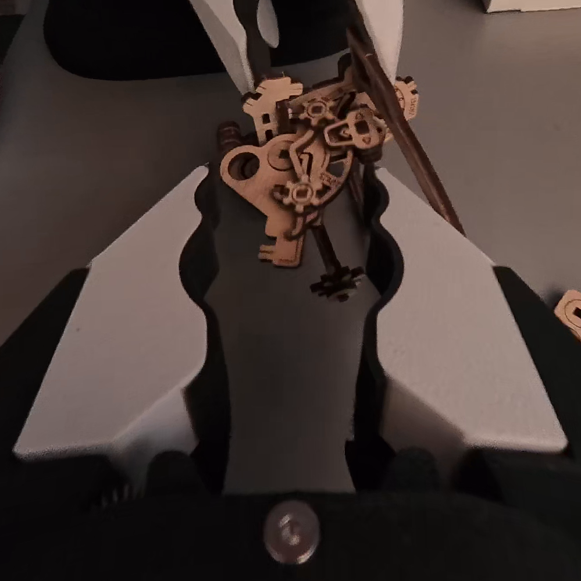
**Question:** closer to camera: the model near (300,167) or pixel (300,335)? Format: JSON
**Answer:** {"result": "model near (300,167)"}

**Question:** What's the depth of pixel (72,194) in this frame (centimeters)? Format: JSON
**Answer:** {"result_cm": 20.8}

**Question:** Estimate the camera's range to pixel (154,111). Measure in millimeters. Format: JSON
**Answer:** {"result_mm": 224}

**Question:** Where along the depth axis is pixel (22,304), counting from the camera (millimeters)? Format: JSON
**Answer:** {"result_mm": 190}

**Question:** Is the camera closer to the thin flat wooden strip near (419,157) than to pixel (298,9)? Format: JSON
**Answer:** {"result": true}

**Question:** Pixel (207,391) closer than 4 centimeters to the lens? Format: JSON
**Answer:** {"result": false}

